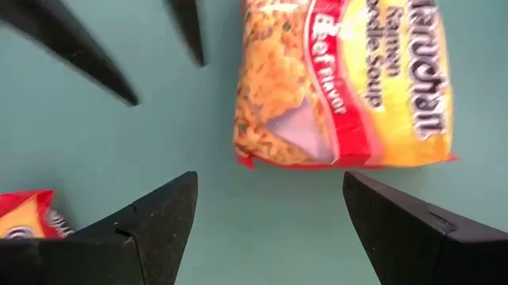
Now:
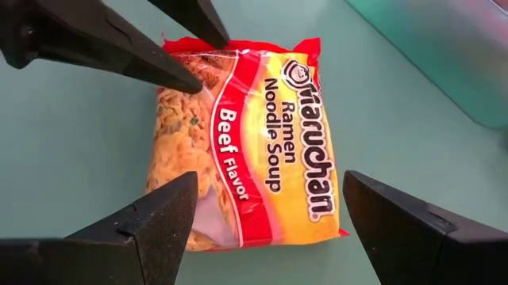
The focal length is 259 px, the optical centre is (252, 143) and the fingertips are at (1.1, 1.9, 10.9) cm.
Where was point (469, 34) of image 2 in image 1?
out of view
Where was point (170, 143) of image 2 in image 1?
[261, 50]
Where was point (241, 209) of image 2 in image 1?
[337, 123]
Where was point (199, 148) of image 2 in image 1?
[292, 56]
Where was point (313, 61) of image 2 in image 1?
out of view
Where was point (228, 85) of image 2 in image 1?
out of view
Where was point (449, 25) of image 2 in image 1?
out of view
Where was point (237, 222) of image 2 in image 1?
[332, 137]
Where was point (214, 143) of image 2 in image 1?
[309, 51]
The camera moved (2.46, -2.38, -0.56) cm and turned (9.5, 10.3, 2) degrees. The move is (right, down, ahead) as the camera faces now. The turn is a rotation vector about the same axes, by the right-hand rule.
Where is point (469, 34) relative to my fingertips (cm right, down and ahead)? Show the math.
Same point in image 1: out of view, so can't triangulate
Depth ≈ 14.6 cm
Right of the camera ≈ 12.4 cm
Down from the camera ≈ -6.2 cm
From the fingertips = (right, down, depth) − fingertips = (12.4, -6.2, 14.6) − (1.1, 1.9, 10.9) = (11.3, -8.1, 3.7) cm
Between the fingers? no
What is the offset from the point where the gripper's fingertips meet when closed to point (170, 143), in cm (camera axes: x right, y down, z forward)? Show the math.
Same point in image 1: (261, 50)
Lens distortion: small
Corrected for the turn = (261, 50) rotated by (-9.5, -10.3, -2) degrees = (212, 96)
Shift in y = 96 − 143 = -47 px
Pixels from centre = 96 − 143 = -47 px
Depth = (focal length × move down − pixels from centre × move ahead) / shift = (259 × (-2.38) − (-47) × (-0.56)) / (-47) = (-616.42 − 26.32) / (-47) = -642.74 / (-47) = 13.7 cm
Right of the camera = (x − centre x) × depth / focal length = (170 − 252) × 13.7 / 259 = -4.3 cm
Down from the camera = (y − centre y) × depth / focal length = (143 − 143) × 13.7 / 259 = 0.0 cm
From the fingertips = (right, down, depth) − fingertips = (-4.3, 0.0, 13.7) − (1.1, 1.9, 10.9) = (-5.4, -1.9, 2.8) cm
Between the fingers? no
